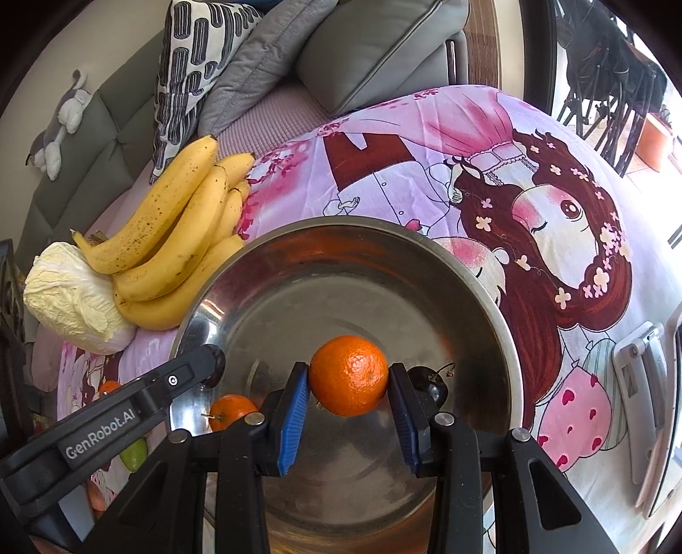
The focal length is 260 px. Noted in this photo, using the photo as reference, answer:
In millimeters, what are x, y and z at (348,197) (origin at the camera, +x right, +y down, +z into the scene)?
(3, -92, 220)

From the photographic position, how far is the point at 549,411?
0.361 feet

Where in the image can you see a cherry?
(428, 385)

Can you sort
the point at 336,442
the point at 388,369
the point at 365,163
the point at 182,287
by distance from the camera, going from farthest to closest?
the point at 365,163 → the point at 182,287 → the point at 336,442 → the point at 388,369

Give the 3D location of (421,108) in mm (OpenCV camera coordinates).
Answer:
(92, -235, 247)

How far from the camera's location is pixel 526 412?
4.57 inches

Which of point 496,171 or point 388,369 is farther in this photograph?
point 496,171

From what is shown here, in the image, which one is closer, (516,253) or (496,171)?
(516,253)

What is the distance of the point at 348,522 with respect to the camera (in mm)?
121

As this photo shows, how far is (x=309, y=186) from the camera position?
0.791 ft

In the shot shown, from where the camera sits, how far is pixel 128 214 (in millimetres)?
435

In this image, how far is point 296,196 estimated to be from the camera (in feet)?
0.79

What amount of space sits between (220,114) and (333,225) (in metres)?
0.40

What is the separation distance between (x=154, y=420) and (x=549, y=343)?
20.1 cm

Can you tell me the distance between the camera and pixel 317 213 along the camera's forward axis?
22.3 centimetres

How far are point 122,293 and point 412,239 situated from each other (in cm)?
26.8

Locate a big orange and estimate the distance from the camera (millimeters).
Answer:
(348, 375), 105 millimeters

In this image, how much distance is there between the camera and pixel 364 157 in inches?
9.31

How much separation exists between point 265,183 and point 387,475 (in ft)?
1.00
